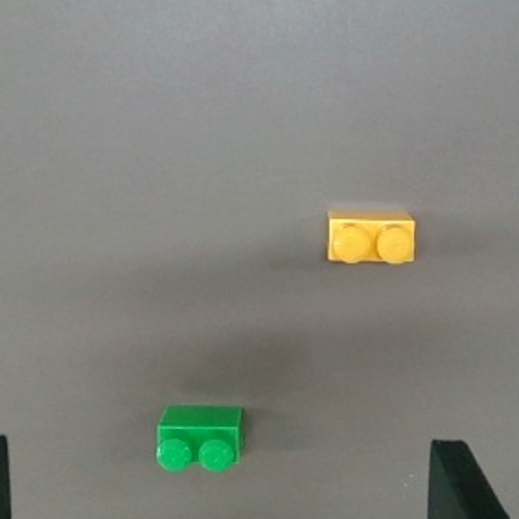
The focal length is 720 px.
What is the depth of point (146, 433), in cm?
58.8
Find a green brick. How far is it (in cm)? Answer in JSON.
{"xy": [201, 435], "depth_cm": 54.4}
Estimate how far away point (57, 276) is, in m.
0.571
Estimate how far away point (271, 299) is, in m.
0.568
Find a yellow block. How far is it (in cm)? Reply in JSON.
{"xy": [357, 234], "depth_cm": 51.3}
